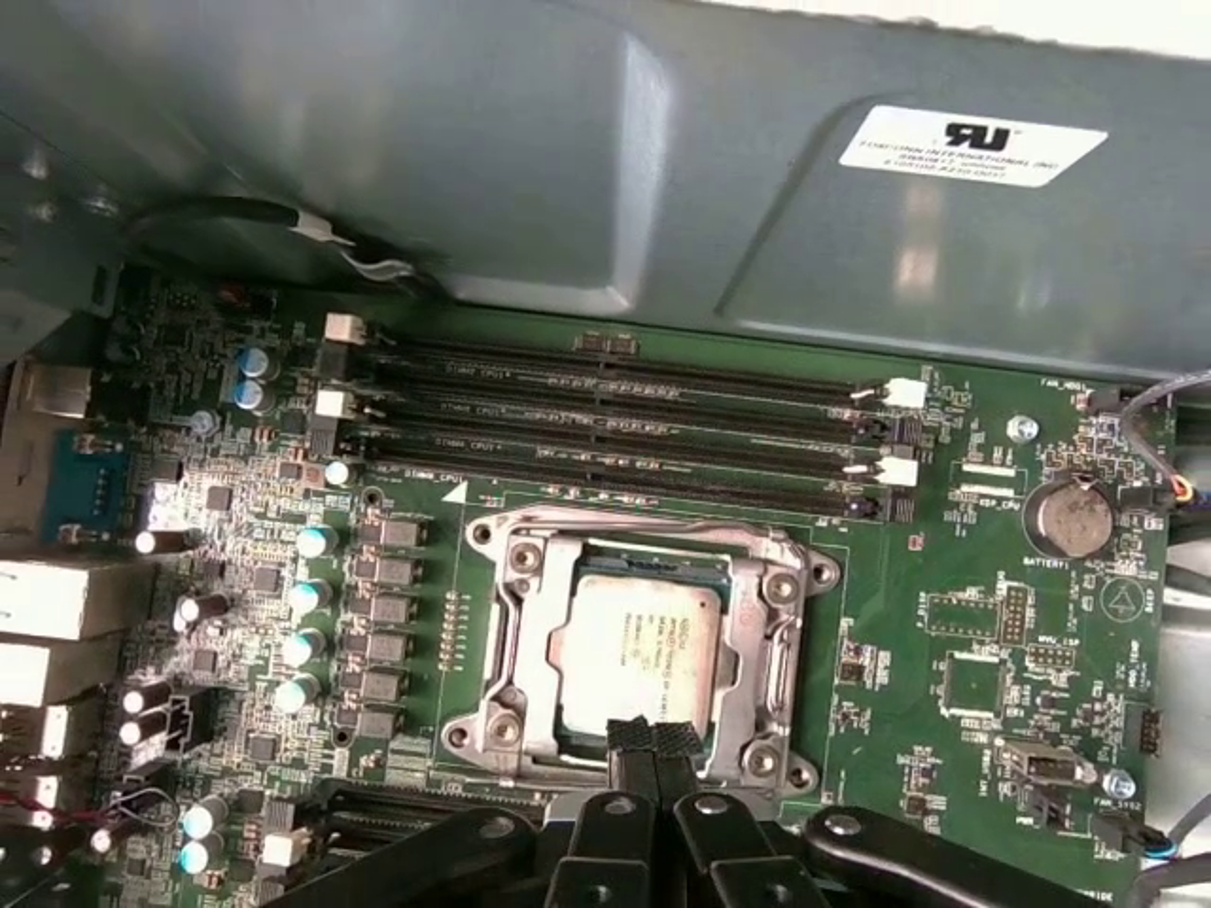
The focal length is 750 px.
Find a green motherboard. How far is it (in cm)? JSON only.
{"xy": [973, 638], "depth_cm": 20.7}
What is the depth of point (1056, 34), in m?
0.062
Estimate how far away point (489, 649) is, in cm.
20.3
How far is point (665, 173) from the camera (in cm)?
12.1
